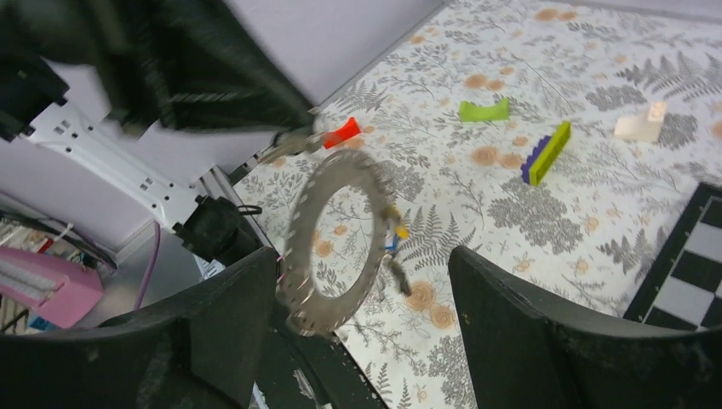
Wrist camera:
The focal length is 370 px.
how far ahead along the gripper direction is the chessboard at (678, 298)
I need it in centimeters. Round it.
around 8 centimeters

What lateral offset separates the chessboard from the gripper's fingertips, in centimeters? Round it.
right: 30 centimeters

